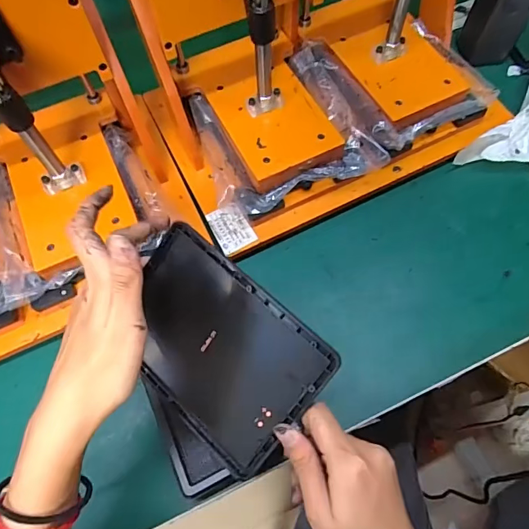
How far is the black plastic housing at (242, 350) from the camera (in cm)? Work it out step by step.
Opposite edges: (145, 266), (310, 407)
Actual span ≈ 16.1 cm
Span in pixels = √((310 - 145)² + (407 - 266)²) = 217 px
Focal length ≈ 420 px
Depth = focal length × actual span / span in pixels = 420 × 16.1 / 217 = 31.2 cm
